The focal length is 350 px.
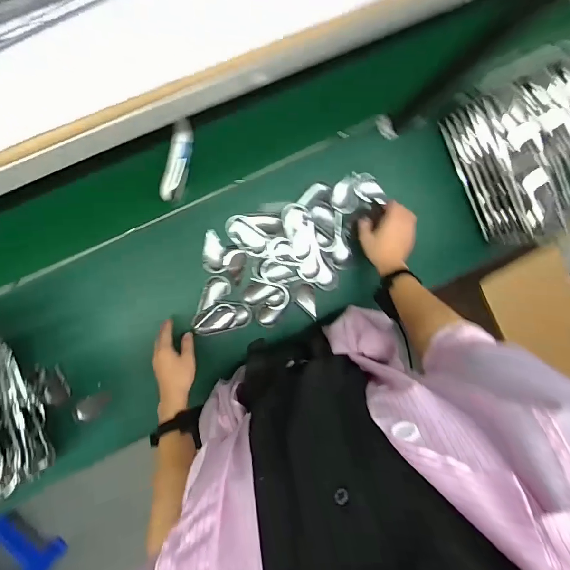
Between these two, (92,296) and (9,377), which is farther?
(92,296)

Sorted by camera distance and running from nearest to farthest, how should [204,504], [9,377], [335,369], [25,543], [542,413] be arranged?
[542,413]
[204,504]
[335,369]
[9,377]
[25,543]

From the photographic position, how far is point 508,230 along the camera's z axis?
0.774m

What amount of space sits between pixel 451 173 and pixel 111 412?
95.1 cm

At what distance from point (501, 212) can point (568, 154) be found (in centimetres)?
23.0

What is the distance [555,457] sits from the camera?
0.673 ft

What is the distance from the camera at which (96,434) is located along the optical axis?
2.443 feet

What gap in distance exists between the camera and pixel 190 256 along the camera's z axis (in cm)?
86.3

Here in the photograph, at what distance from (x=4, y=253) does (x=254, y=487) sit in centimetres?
67.9

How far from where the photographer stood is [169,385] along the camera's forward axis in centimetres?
59.4

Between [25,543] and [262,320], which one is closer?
[262,320]

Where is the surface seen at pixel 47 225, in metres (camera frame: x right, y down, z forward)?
(-0.483, -0.120, 0.706)

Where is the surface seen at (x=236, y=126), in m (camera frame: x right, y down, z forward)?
(-0.107, -0.347, 0.761)

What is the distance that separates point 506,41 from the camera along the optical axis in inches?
20.78

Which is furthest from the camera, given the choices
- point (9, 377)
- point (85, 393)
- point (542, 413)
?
point (85, 393)

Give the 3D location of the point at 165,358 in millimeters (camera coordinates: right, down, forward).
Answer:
(-212, 130, 613)

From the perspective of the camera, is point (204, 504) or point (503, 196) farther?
point (503, 196)

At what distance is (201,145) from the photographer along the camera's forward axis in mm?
760

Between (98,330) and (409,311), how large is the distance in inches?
25.87

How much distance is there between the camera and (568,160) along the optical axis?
0.800m

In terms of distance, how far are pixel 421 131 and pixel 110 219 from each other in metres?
0.746

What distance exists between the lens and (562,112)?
2.421ft

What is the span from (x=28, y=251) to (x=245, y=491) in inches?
26.81
